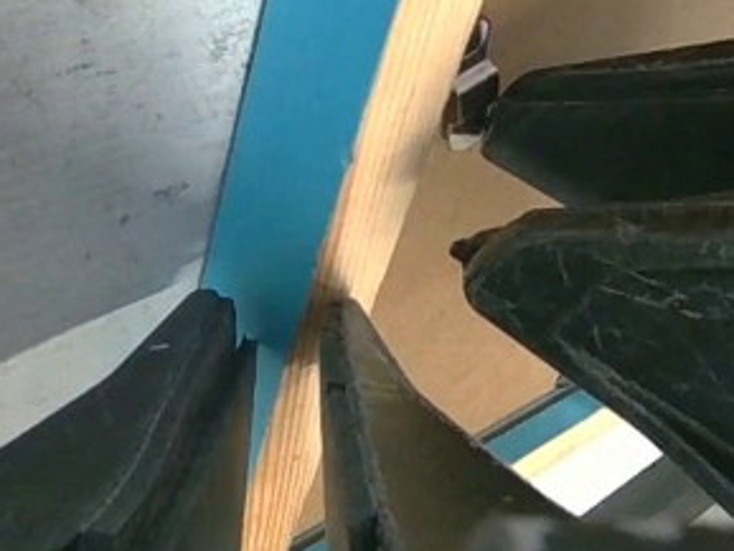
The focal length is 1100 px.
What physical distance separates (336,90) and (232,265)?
35 millimetres

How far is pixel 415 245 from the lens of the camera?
0.178 meters

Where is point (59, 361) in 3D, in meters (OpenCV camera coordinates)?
(-0.042, 0.012, 0.150)

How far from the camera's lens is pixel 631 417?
13.2cm

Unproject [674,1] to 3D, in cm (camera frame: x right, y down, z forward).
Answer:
(5.3, -4.8, 19.0)

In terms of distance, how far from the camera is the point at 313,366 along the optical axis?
0.524ft

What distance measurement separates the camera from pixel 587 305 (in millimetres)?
127

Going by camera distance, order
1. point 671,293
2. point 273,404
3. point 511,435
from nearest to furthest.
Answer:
point 671,293, point 273,404, point 511,435

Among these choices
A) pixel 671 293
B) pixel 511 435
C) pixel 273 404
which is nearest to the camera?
pixel 671 293

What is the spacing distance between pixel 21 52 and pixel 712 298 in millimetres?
79

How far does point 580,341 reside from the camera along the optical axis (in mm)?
130

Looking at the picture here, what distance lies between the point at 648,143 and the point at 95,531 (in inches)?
4.17

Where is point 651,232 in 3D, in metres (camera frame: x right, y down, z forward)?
(0.031, -0.005, 0.121)

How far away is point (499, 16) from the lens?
0.504 feet

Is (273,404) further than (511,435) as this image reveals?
No

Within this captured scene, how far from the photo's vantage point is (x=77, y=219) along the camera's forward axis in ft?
0.440

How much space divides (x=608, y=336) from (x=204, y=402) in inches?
1.89

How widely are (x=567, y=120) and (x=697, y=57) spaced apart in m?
0.019

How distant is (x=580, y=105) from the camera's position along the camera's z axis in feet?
0.496

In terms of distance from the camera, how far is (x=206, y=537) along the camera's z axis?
0.108m
